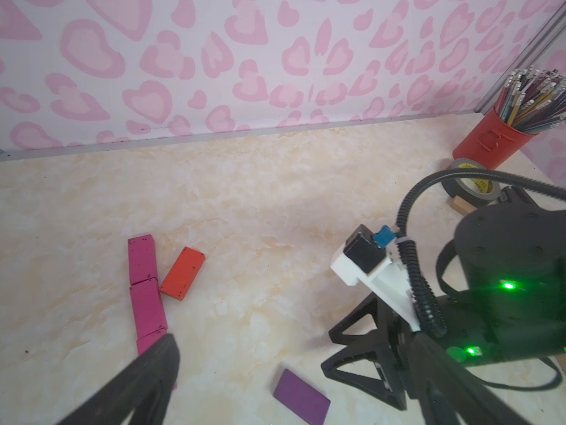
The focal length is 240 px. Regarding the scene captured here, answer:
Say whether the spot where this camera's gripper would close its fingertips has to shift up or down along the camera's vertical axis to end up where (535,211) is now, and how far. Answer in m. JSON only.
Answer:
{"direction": "up", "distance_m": 0.050}

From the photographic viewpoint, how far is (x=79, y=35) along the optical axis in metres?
0.329

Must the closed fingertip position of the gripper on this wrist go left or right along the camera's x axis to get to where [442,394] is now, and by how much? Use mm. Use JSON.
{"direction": "right", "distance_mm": 47}

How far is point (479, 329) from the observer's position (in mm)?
149

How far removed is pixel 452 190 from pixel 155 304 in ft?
1.804

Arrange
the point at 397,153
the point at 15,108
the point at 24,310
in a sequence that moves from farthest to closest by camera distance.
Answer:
the point at 397,153
the point at 15,108
the point at 24,310

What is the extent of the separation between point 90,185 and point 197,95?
221 millimetres

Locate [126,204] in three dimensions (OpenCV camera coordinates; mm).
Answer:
(-236, -12, 373)

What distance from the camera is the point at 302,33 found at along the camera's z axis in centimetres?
40.5

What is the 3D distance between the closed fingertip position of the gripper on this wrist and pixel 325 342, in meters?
0.243

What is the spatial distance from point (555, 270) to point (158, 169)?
0.470m

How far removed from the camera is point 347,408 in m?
0.274

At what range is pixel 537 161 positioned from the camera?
60.9 centimetres

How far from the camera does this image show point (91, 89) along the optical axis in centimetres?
38.2

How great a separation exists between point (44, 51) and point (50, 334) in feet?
1.112

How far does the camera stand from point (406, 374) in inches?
7.38

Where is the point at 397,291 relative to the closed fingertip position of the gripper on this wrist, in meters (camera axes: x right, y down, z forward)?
(0.082, 0.006, 0.082)

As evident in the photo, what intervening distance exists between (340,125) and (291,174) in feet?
0.680

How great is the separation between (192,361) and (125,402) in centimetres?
24.5

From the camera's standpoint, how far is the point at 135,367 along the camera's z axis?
79mm

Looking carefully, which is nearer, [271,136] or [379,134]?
[271,136]

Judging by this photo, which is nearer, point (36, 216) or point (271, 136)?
point (36, 216)

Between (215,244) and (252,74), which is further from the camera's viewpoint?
(252,74)

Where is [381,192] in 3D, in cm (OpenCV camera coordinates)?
(19.3, -3.7, 45.6)

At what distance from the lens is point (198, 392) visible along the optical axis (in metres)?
0.266

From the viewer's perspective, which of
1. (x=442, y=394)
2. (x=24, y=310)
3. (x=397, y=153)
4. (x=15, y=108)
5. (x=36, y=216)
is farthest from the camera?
(x=397, y=153)

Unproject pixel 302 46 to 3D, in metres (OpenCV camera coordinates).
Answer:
(0.037, -0.277, 0.422)
